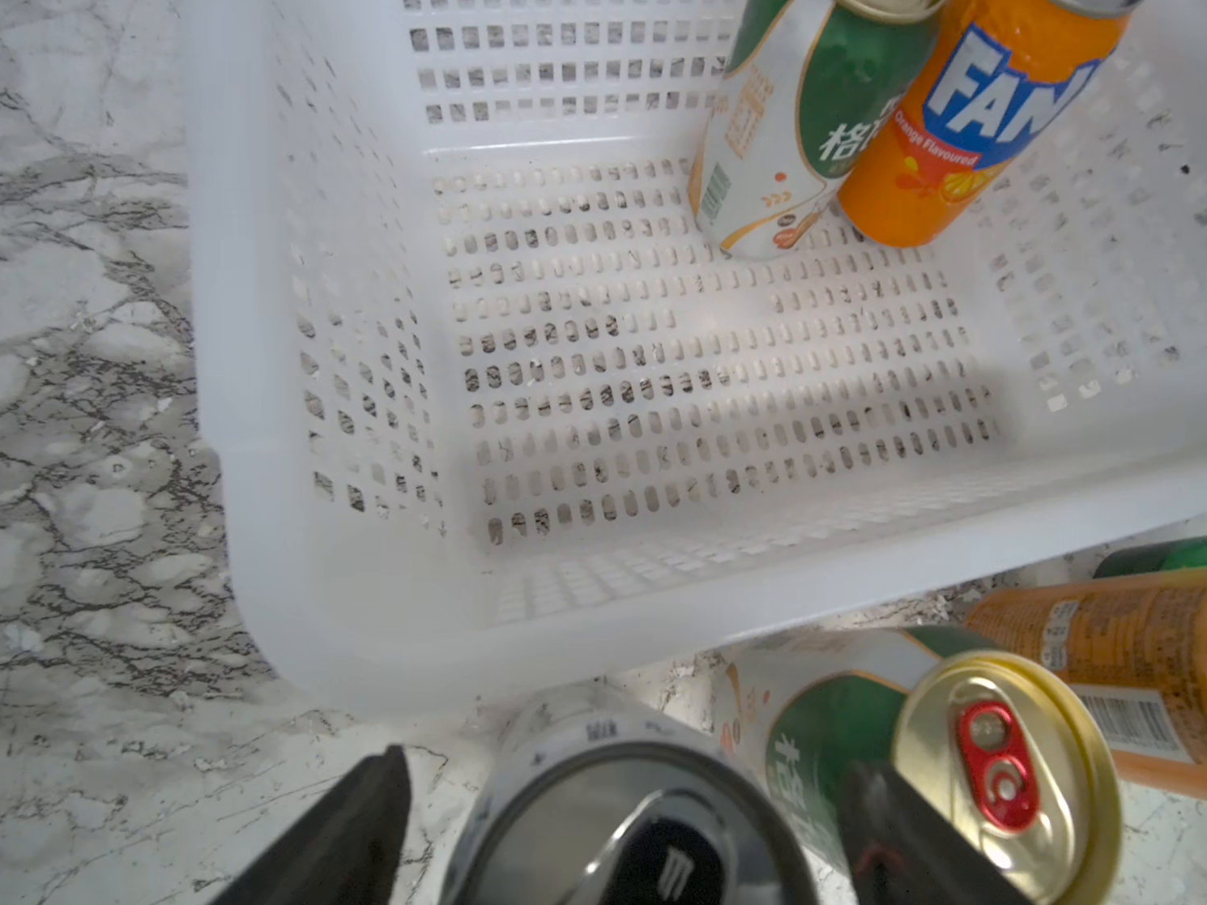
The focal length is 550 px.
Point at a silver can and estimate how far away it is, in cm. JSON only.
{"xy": [627, 846], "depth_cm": 7.7}
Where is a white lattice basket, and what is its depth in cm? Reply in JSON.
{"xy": [578, 448], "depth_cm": 23.3}
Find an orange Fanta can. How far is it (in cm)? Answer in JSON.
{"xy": [1027, 36], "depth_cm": 18.4}
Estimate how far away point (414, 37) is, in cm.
21.8
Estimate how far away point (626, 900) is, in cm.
7.5
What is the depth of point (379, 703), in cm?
10.8
